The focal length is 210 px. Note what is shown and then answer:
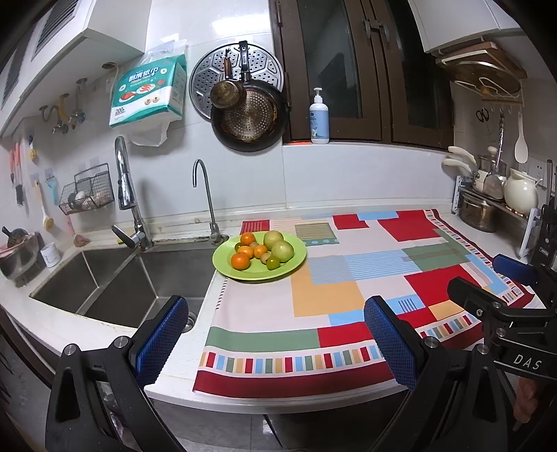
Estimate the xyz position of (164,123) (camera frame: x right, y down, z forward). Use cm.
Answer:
(-33.4, -33.7, 51.1)

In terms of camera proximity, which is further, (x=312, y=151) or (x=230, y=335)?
(x=312, y=151)

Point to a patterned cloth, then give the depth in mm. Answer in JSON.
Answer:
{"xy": [327, 299], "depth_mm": 363}

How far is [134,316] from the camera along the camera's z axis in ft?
1.792

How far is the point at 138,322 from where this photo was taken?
561 millimetres

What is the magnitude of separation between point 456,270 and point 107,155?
1171mm

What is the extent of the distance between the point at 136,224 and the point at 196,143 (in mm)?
332

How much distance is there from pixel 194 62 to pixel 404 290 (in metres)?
0.847

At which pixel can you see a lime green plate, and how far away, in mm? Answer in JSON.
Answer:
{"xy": [294, 257], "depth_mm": 477}

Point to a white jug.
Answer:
(520, 195)

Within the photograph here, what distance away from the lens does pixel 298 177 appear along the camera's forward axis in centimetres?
66.0

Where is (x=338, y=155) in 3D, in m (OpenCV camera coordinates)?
(0.200, -0.259, 0.627)

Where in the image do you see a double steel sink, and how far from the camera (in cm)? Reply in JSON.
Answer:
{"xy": [115, 278], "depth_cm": 49.5}

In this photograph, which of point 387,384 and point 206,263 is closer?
point 387,384

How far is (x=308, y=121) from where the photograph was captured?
2.102 feet

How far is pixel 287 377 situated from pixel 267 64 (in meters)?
0.748

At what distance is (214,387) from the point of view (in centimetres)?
21.4

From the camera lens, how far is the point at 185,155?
61.9cm

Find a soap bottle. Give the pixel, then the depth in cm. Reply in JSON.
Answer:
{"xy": [319, 118], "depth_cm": 58.0}

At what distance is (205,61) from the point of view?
0.473m

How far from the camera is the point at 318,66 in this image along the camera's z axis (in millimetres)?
557

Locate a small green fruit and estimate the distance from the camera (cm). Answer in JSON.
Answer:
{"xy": [272, 263], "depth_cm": 44.7}

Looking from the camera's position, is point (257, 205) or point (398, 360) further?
point (257, 205)
